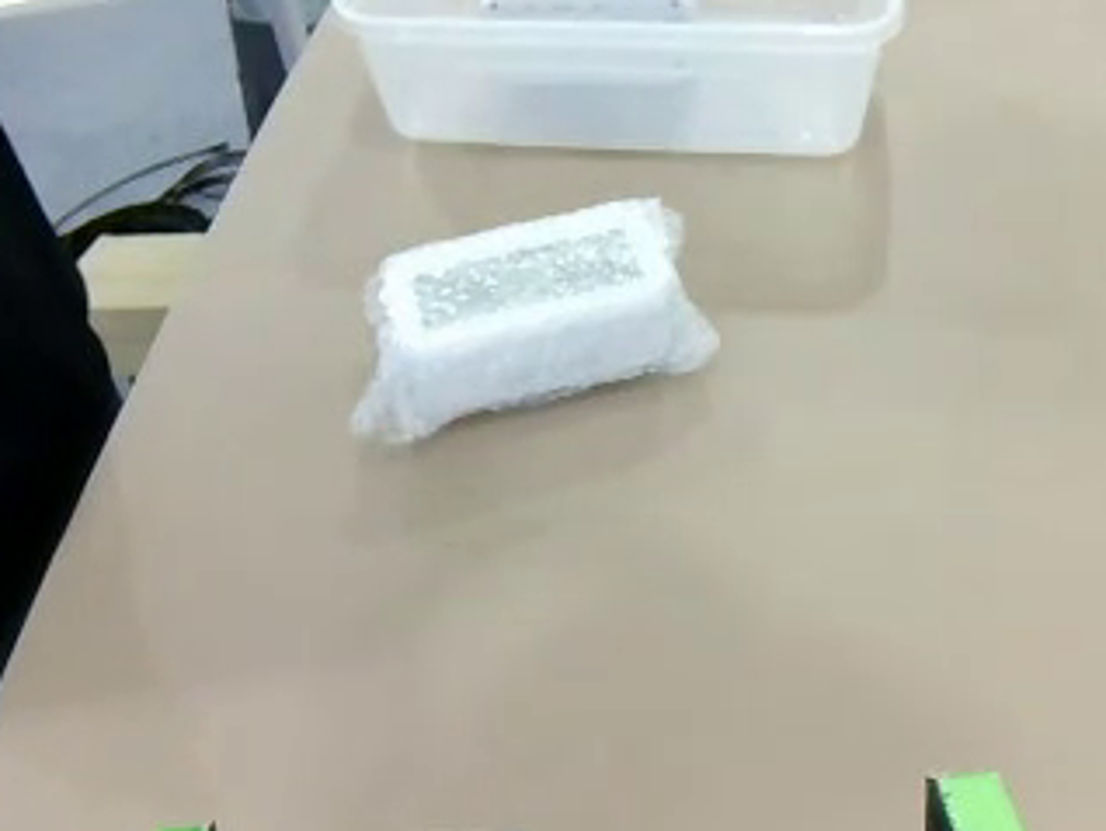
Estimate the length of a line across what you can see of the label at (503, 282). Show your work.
Real size ≈ 10.8 cm
Edges: (415, 303), (632, 253)
Apparent size = √((632 − 415)² + (303 − 253)²) = 223 px
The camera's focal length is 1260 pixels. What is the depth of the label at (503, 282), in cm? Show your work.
Distance from the camera = focal length × real size ÷ apparent size = 1260 × 10.8 ÷ 223 = 61.0 cm
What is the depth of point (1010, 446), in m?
0.585
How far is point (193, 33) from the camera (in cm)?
262.1
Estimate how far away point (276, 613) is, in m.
0.561
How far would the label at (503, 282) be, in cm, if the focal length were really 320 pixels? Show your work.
Distance from the camera = focal length × real size ÷ apparent size = 320 × 10.8 ÷ 223 = 15.5 cm
